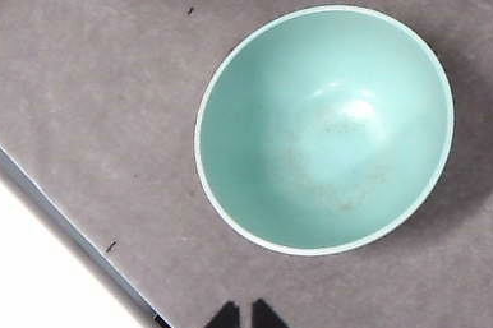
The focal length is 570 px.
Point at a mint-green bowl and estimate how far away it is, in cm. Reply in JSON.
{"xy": [325, 125], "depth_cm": 31.6}
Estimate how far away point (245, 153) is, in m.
0.313
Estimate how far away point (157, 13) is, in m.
0.377
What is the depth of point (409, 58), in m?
0.268
